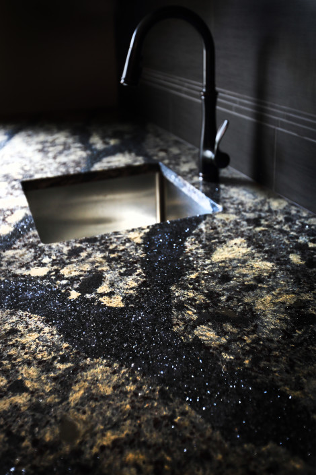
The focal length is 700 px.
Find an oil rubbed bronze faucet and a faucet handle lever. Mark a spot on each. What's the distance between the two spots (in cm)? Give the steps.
Oil rubbed bronze faucet: pixel (206, 92), depth ≈ 144.3 cm
Faucet handle lever: pixel (217, 153), depth ≈ 144.0 cm
Gap in the image plane ≈ 12.7 cm
Depth gap = 144.3 − 144.0 = 0.3 cm
Distance = √(gap in the image plane² + depth gap²) = √(12.7² + 0.3²) = 12.7 cm
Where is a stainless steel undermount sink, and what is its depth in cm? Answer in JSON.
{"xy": [111, 201], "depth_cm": 161.0}
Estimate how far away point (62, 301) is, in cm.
109.6
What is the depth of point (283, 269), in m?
1.142
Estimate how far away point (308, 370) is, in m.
0.961
